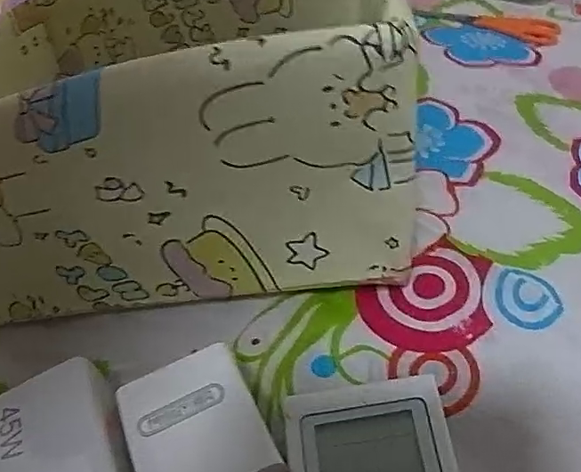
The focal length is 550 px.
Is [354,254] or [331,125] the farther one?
[354,254]

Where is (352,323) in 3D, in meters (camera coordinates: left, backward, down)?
(-0.021, -0.186, 0.030)

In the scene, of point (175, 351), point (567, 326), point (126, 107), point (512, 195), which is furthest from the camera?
point (512, 195)

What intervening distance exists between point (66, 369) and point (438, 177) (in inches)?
6.68

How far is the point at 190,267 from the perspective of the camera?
7.28 inches

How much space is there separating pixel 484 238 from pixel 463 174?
0.142ft

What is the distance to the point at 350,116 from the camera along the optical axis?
146mm

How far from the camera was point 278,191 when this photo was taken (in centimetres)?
16.5

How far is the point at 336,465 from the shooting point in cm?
13.0

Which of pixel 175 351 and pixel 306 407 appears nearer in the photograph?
pixel 306 407

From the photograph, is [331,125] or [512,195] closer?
[331,125]

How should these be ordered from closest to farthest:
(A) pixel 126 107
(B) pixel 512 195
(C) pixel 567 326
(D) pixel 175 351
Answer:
1. (A) pixel 126 107
2. (C) pixel 567 326
3. (D) pixel 175 351
4. (B) pixel 512 195

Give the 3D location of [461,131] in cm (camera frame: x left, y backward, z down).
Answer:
(-8.3, -26.5, -5.5)

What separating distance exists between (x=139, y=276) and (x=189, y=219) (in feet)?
0.112

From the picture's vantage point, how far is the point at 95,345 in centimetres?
20.0

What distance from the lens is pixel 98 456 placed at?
0.131m

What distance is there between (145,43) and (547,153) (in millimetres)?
214

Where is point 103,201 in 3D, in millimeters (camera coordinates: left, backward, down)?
(58, -164, -13)

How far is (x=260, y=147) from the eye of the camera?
0.153 m

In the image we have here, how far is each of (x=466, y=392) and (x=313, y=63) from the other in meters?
0.107

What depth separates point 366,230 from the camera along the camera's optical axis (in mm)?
174

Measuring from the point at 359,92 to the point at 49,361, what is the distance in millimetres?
152

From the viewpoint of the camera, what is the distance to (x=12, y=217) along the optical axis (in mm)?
168
